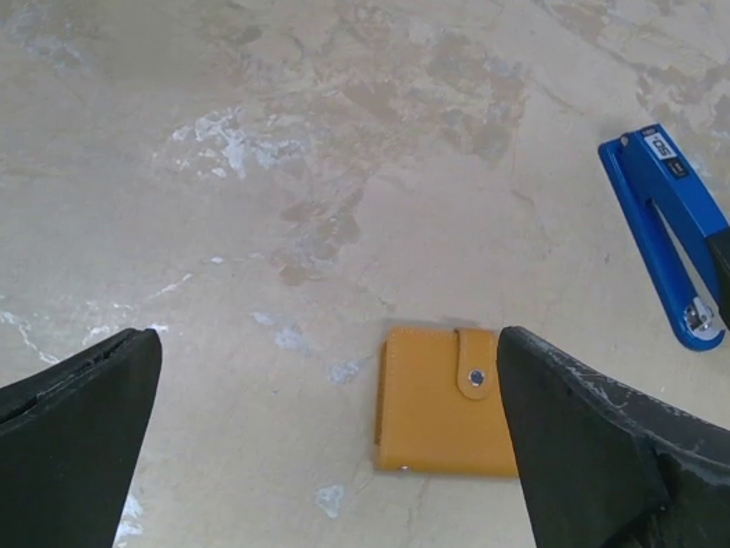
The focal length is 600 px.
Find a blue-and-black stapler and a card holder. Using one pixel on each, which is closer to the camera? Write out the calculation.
Blue-and-black stapler: at (658, 188), depth ≈ 37.2 cm
Card holder: at (443, 434), depth ≈ 32.9 cm
Compare the depths: 32.9 < 37.2
Closer: card holder
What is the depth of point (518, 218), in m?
0.39
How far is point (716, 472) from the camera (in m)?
0.06
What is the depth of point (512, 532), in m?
0.34
